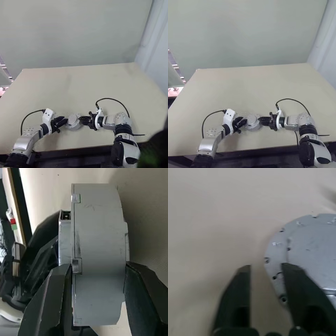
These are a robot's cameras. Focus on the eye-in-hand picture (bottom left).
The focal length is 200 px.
Operator: Ignore everything else; how wide is the housing seen at (99, 238)?
Robot: 1.0 inches.
Operator: Give me the range from the camera to the housing seen at (99, 238).
Robot: 3.7 inches.
Operator: Please tell me how long the housing seen at (99, 238) is.
Robot: 3.1 inches.
